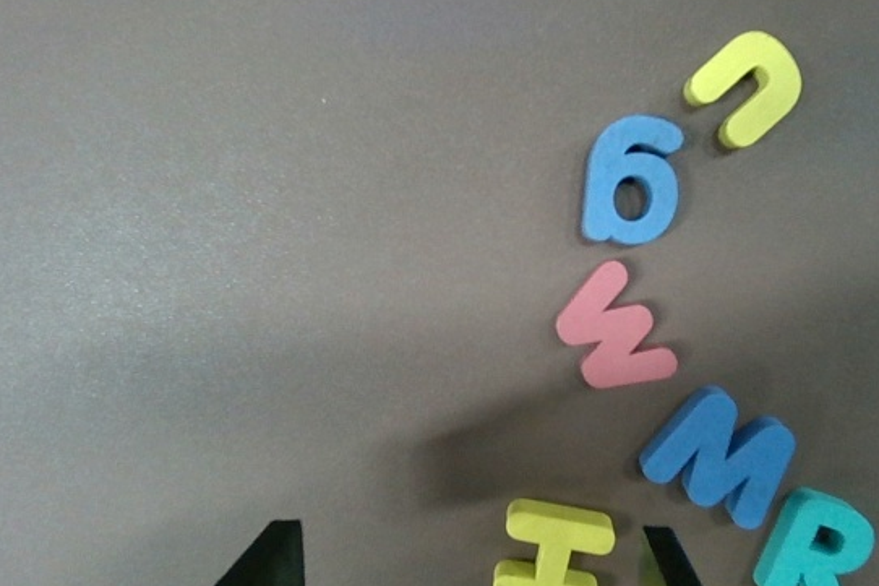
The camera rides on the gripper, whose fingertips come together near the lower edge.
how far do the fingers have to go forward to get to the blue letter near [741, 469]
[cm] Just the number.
1.2
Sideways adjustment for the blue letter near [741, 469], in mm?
75 right
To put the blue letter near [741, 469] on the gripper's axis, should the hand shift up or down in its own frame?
up
